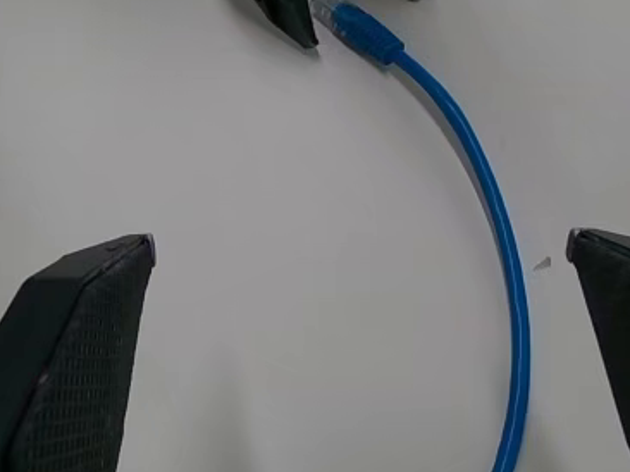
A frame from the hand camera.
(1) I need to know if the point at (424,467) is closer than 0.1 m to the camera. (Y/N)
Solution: N
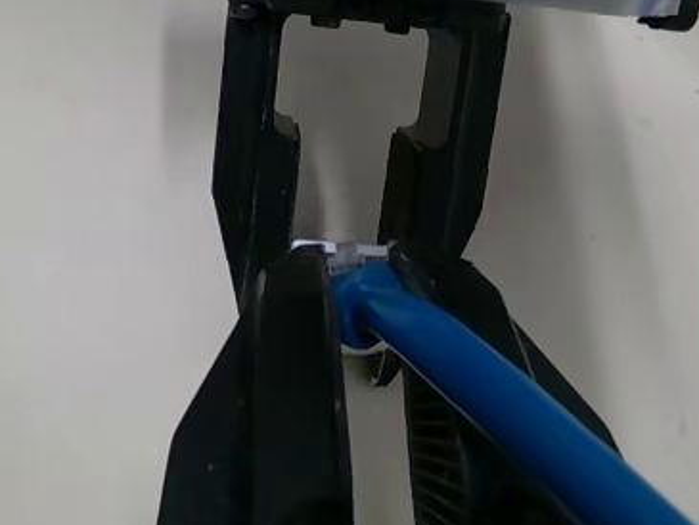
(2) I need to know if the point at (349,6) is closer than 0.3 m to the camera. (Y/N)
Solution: Y
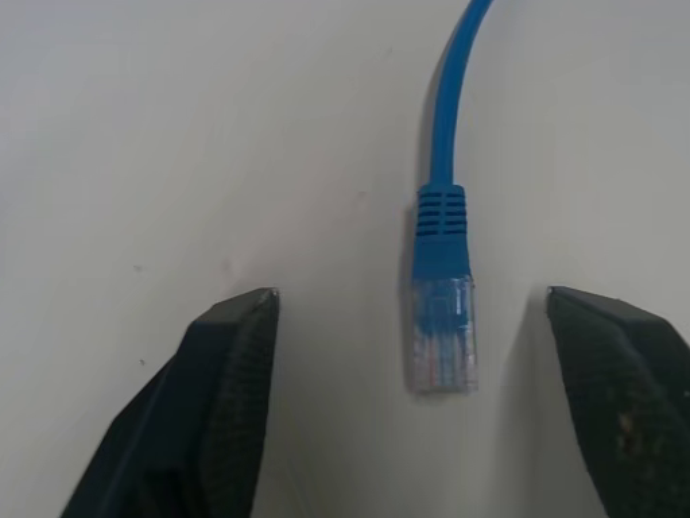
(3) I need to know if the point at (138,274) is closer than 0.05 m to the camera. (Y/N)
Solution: N
